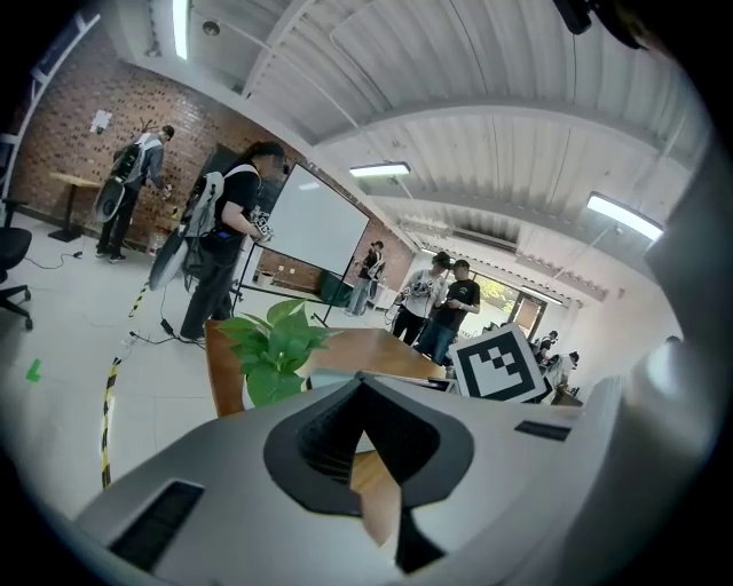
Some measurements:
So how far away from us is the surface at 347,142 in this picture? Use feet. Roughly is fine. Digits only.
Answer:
8
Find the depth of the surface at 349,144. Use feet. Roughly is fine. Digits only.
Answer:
8
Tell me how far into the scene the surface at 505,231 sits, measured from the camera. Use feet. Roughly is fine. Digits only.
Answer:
9
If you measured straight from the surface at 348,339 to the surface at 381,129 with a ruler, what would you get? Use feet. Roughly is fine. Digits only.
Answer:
9
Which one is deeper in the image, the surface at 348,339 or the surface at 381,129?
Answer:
surface at 381,129
